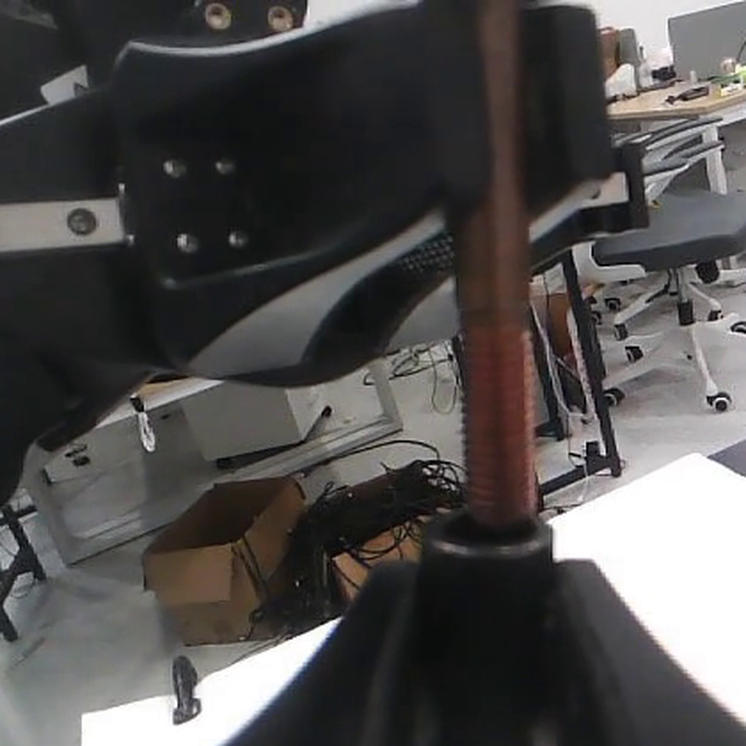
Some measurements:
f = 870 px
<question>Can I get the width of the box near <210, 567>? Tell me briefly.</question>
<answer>Something like 32 centimeters.</answer>
